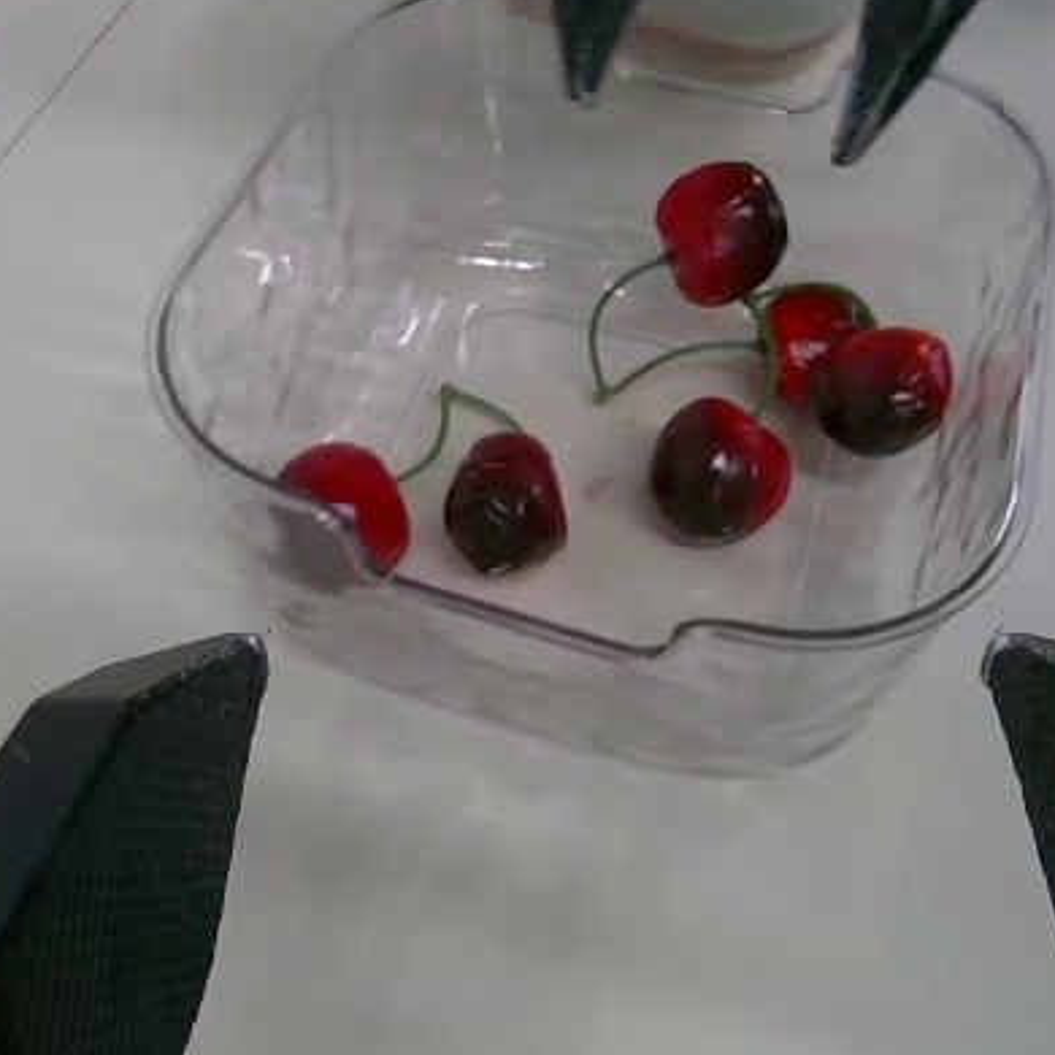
Q: I'm about to grab the top cherry at x=723, y=217. How wide is it?
a. 1.4 centimeters b. 2.8 centimeters c. 5.8 centimeters
A: b
Q: what is distance of the green stem at x=453, y=399 to the camera
a. 14.1 centimeters b. 26.9 centimeters
A: b
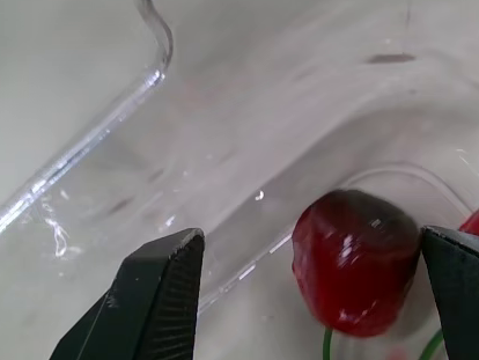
Q: I'm about to grab the cherry at x=355, y=242. How wide is it?
a. 1.5 centimeters b. 3.1 centimeters
A: b
Q: what is distance of the cherry at x=355, y=242 to the camera
a. 21.7 centimeters b. 10.0 centimeters
A: b
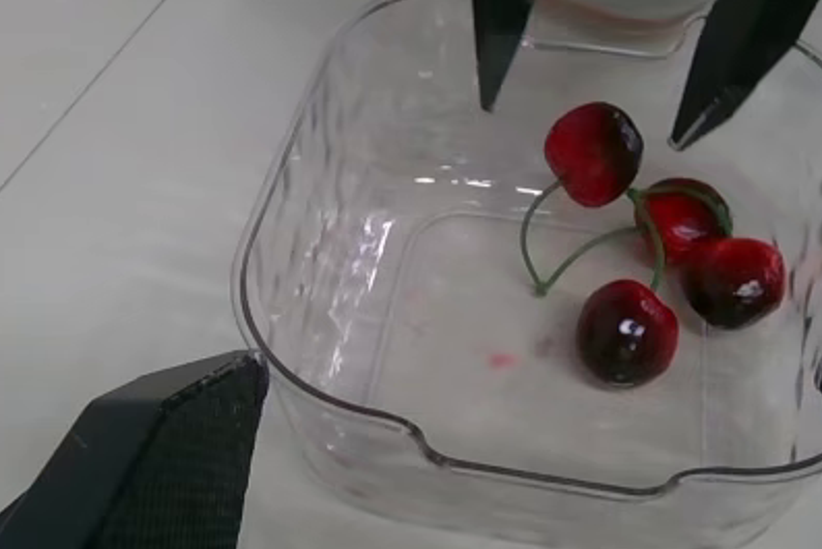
Q: what is distance of the green stem at x=636, y=197 to the camera
a. 40.2 centimeters b. 58.3 centimeters c. 27.8 centimeters
A: c
